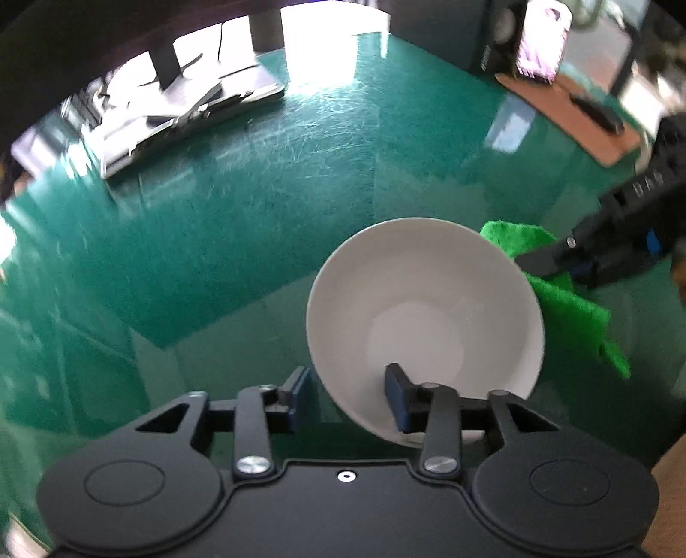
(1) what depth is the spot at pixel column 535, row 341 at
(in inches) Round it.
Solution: Close to 5 inches.
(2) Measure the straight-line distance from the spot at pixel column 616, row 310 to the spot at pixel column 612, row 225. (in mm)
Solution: Estimated: 124 millimeters.
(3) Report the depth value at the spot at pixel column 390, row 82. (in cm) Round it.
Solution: Approximately 33 centimeters.
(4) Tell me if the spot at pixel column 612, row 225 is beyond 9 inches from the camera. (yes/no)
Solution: No
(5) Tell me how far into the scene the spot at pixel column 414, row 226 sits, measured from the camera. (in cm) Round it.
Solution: It's roughly 16 centimeters from the lens.
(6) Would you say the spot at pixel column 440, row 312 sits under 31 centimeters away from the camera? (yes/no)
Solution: Yes
